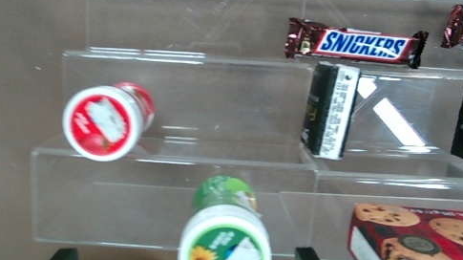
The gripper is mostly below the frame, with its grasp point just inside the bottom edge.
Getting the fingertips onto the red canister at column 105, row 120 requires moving 7 centimeters to the left, 4 centimeters up and 12 centimeters forward.
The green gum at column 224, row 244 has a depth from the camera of 22 centimeters.
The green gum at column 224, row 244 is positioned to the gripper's right.
